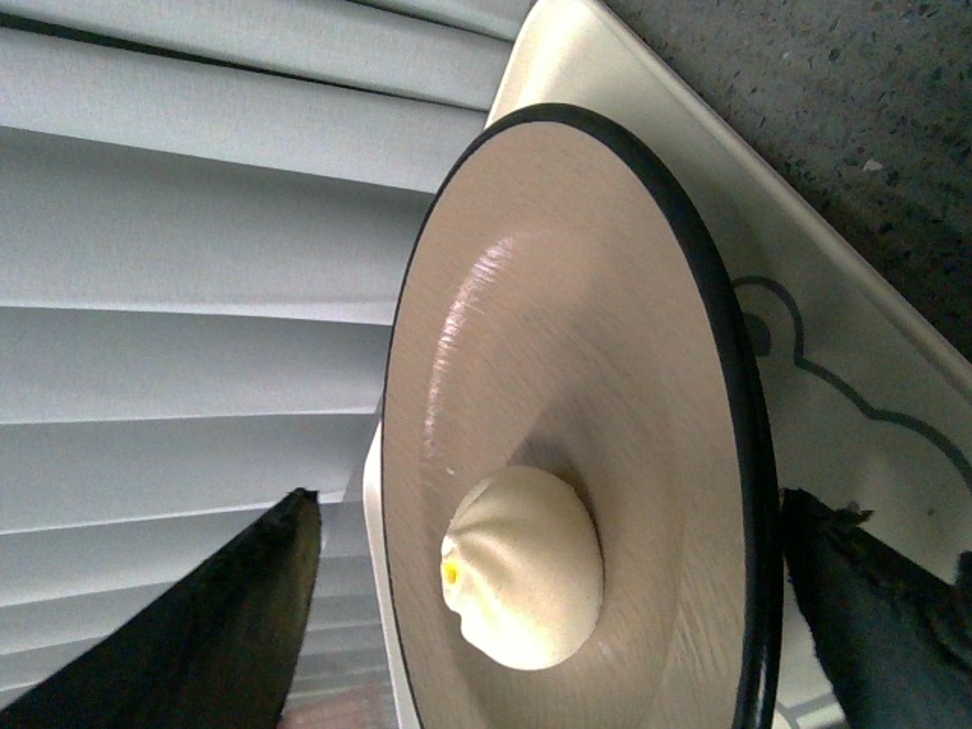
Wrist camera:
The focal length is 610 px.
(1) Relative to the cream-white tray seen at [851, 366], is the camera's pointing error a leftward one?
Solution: yes
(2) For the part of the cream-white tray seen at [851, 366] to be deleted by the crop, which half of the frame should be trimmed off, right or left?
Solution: right
